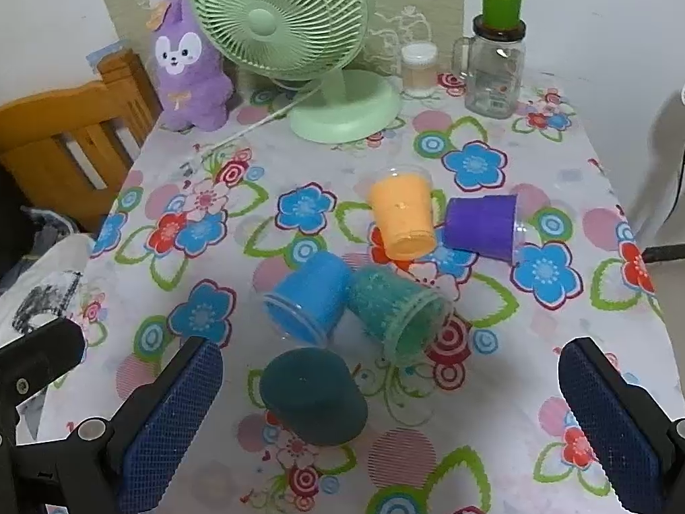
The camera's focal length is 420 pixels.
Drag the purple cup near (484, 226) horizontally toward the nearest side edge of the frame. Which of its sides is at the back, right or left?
Left

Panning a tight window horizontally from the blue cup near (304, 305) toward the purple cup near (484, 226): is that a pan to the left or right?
Right

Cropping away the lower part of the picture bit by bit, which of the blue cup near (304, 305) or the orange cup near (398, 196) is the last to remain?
The orange cup

